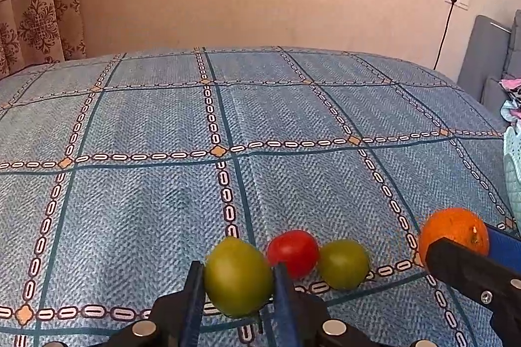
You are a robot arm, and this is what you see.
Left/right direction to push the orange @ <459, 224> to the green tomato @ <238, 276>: left.
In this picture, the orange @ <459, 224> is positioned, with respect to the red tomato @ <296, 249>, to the right.
